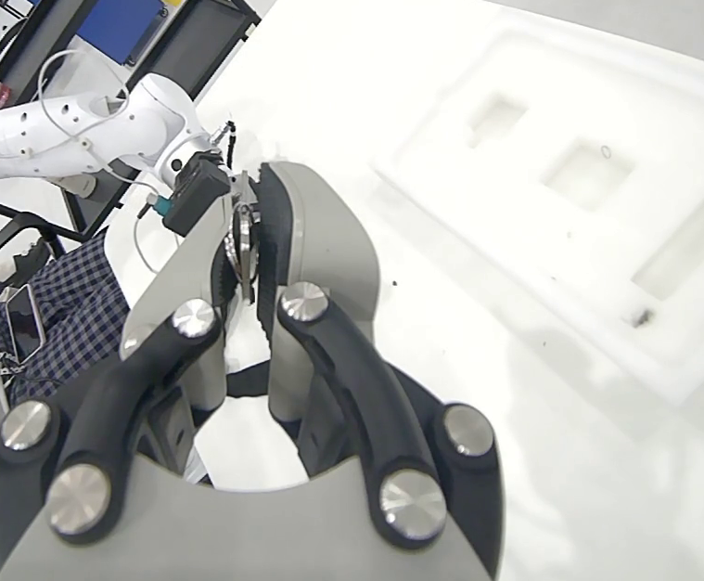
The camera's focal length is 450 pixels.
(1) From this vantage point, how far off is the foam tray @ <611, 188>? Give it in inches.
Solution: Roughly 14.4 inches.
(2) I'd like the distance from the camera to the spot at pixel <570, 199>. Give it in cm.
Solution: 37.8 centimeters, roughly.
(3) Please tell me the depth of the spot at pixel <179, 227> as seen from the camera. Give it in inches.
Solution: Its depth is about 14.8 inches.
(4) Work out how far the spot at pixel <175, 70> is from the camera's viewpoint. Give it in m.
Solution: The depth is 1.100 meters.
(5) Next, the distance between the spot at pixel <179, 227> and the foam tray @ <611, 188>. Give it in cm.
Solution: Best guess: 35.6 centimeters.
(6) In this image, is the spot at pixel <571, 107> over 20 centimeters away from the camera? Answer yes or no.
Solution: Yes.
